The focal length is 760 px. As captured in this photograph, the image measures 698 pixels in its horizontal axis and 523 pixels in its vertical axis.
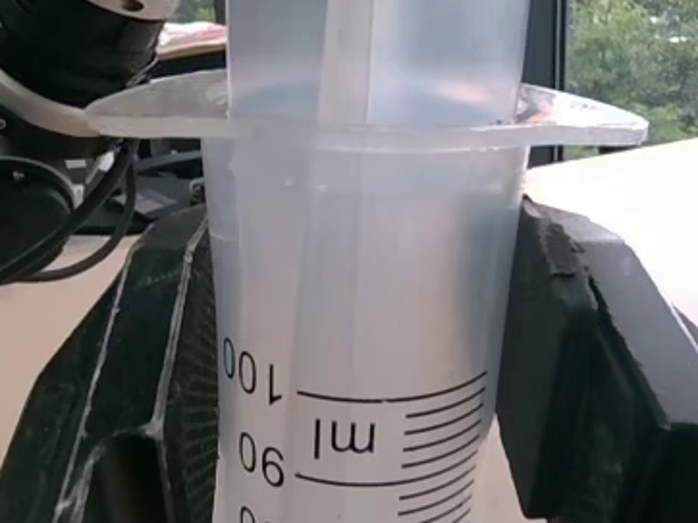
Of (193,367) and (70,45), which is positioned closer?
(193,367)

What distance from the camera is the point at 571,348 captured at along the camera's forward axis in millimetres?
72

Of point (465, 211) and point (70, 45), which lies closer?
point (465, 211)

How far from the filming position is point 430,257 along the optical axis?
0.249ft

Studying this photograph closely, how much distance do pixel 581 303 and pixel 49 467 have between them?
0.155 feet

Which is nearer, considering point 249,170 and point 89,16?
point 249,170

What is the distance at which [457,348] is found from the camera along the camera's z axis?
82 mm

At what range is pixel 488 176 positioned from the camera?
0.076 m

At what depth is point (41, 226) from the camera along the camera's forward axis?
0.908 ft

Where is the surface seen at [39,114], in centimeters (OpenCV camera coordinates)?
(-10.5, -5.0, 24.6)

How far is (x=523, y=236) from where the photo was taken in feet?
0.273

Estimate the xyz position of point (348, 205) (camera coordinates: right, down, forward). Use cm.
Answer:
(0.0, -0.5, 7.3)

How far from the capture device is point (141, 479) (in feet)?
0.201

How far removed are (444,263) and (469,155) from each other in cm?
1.1

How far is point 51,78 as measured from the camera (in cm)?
24.1

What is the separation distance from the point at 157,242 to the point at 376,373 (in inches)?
1.10

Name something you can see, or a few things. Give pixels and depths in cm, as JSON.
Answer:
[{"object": "barrel", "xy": [353, 361], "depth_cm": 7.8}]

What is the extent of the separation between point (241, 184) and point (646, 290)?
4.0 centimetres
